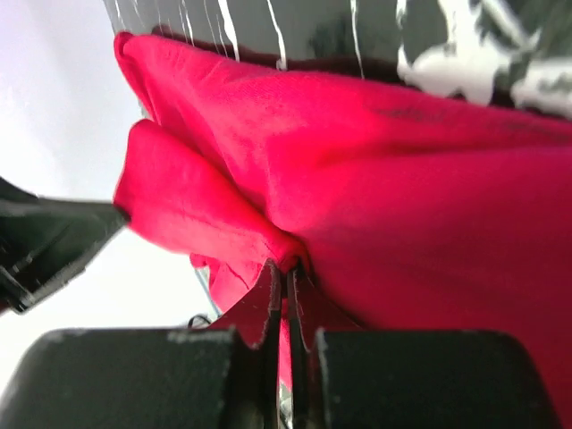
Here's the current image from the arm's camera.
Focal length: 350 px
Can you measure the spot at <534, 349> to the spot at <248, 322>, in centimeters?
approx 5.7 cm

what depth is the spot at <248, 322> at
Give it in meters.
About 0.080 m.

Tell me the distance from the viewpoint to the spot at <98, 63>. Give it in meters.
Its depth is about 0.474 m.

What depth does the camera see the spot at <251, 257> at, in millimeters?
Looks like 162 mm.

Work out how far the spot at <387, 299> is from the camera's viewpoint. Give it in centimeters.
It's about 9.7 cm away.

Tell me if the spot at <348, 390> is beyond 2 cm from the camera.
yes

